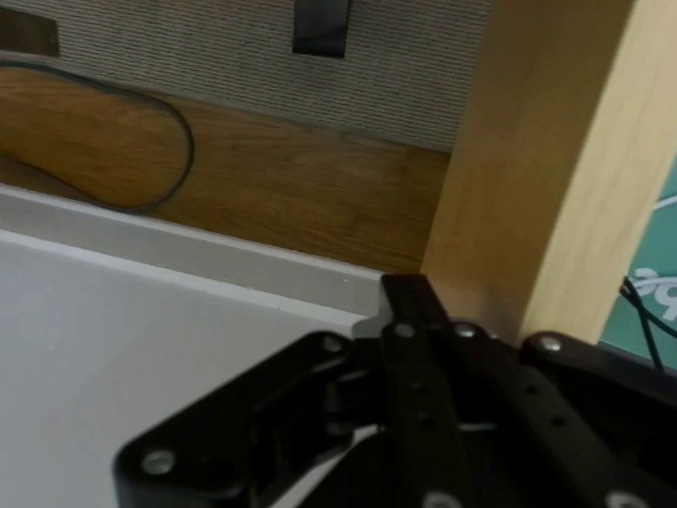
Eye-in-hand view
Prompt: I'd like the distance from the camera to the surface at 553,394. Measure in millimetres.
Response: I'd estimate 98 millimetres.

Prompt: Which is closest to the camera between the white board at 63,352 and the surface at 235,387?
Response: It looks like the surface at 235,387 is nearer.

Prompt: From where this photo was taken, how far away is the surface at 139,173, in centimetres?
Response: The surface at 139,173 sits about 85.3 centimetres away.

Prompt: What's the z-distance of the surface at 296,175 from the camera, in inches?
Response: Roughly 32.7 inches from the viewpoint.

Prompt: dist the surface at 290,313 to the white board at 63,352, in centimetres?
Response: Looks like 29.0 centimetres.

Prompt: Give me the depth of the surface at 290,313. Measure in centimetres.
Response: It's about 72.0 centimetres away.

